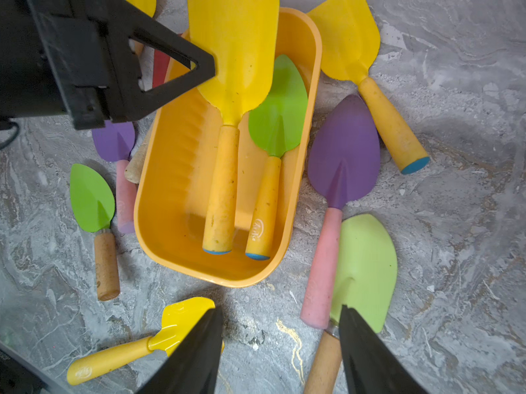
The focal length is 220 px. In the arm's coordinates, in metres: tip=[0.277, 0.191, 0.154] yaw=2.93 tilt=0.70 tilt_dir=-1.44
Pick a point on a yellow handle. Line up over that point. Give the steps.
Yellow handle: at (263, 218)
Spot straight below the gripper: (318, 277)
Error right in the image ≈ -0.052 m
Error up in the image ≈ 0.051 m
Image right, in the arm's axes = (cos(yaw), sin(yaw)) = (cos(2.93), sin(2.93)) = (-0.978, 0.210)
Image up, in the arm's axes = (-sin(yaw), cos(yaw)) = (-0.210, -0.978)
Move = error right * image right + error up * image up = -0.052 * (-0.978, 0.210) + 0.051 * (-0.210, -0.978) = (0.040, -0.061) m
New position = tip + move = (0.277, 0.191) + (0.040, -0.061) = (0.317, 0.130) m
Length of the move = sqrt(0.040^2 + (-0.061)^2) = 0.073 m
Lined up already (within 0.02 m)? 0.073 >= 0.02, so no
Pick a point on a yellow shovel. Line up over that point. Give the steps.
Yellow shovel: at (182, 314)
Spot straight below the gripper: (318, 277)
Error right in the image ≈ -0.160 m
Error up in the image ≈ -0.048 m
Image right, in the arm's axes = (cos(yaw), sin(yaw)) = (cos(2.93), sin(2.93)) = (-0.978, 0.210)
Image up, in the arm's axes = (-sin(yaw), cos(yaw)) = (-0.210, -0.978)
Move = error right * image right + error up * image up = -0.160 * (-0.978, 0.210) + (-0.048) * (-0.210, -0.978) = (0.167, 0.013) m
New position = tip + move = (0.277, 0.191) + (0.167, 0.013) = (0.444, 0.204) m
Length of the move = sqrt(0.167^2 + 0.013^2) = 0.168 m
Lined up already (within 0.02 m)? 0.168 >= 0.02, so no
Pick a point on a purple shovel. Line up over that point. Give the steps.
Purple shovel: at (345, 156)
Spot straight below the gripper: (318, 277)
Error right in the image ≈ 0.029 m
Error up in the image ≈ 0.114 m
Image right, in the arm's axes = (cos(yaw), sin(yaw)) = (cos(2.93), sin(2.93)) = (-0.978, 0.210)
Image up, in the arm's axes = (-sin(yaw), cos(yaw)) = (-0.210, -0.978)
Move = error right * image right + error up * image up = 0.029 * (-0.978, 0.210) + 0.114 * (-0.210, -0.978) = (-0.052, -0.105) m
New position = tip + move = (0.277, 0.191) + (-0.052, -0.105) = (0.225, 0.086) m
Length of the move = sqrt((-0.052)^2 + (-0.105)^2) = 0.117 m
Lined up already (within 0.02 m)? 0.117 >= 0.02, so no
